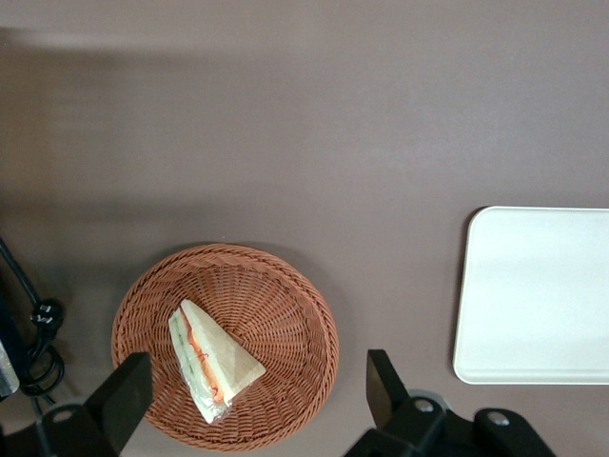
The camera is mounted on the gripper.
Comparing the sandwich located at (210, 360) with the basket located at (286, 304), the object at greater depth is the basket.
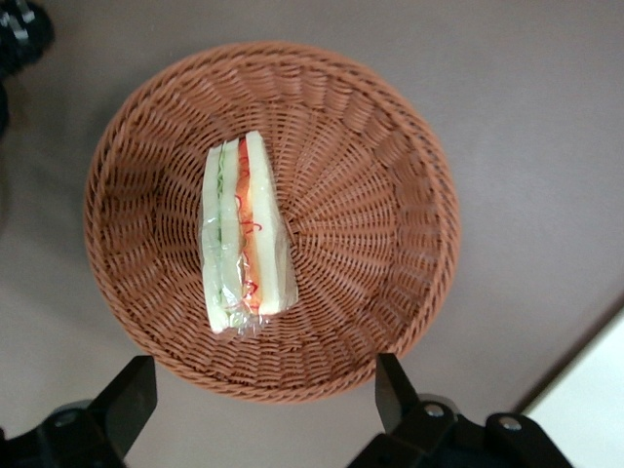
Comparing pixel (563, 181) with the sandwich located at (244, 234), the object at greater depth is pixel (563, 181).
